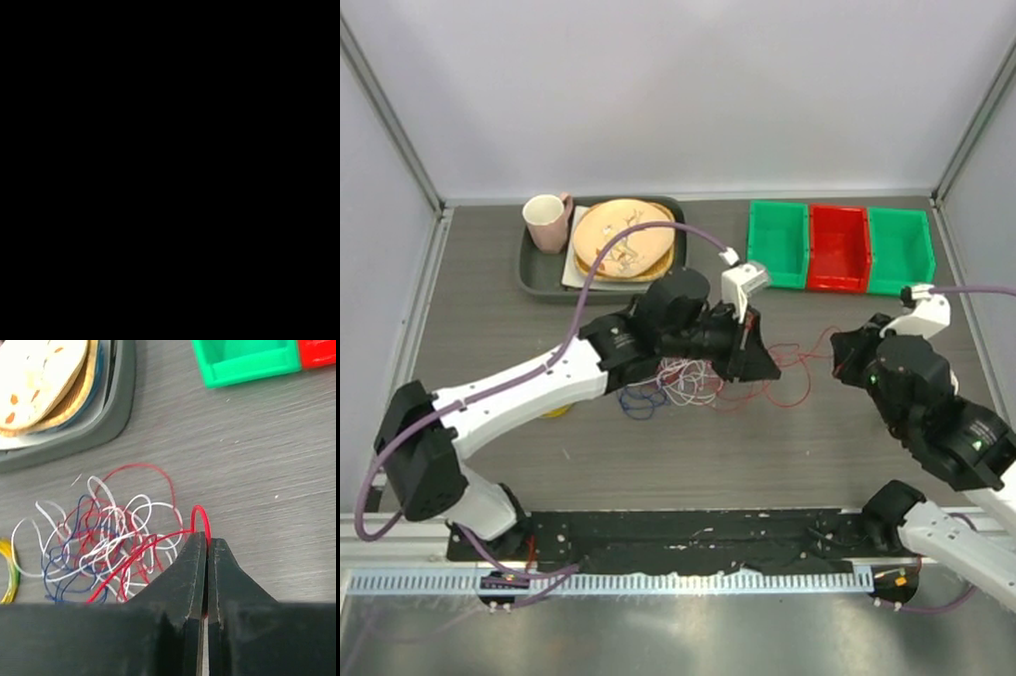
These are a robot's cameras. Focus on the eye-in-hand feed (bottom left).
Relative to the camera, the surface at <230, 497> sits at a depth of 43 cm.
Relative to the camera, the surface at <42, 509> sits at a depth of 58 cm.
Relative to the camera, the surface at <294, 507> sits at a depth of 39 cm.
